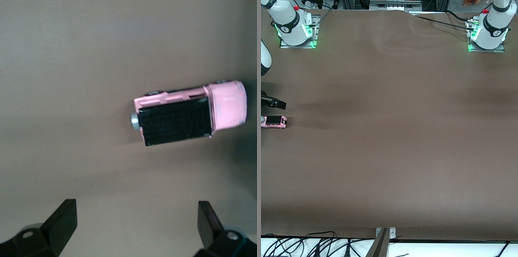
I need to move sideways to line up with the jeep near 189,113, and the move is 46 millimeters right.
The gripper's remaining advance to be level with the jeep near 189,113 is 42 millimeters.
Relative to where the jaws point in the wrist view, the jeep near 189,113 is 70 millimeters up.
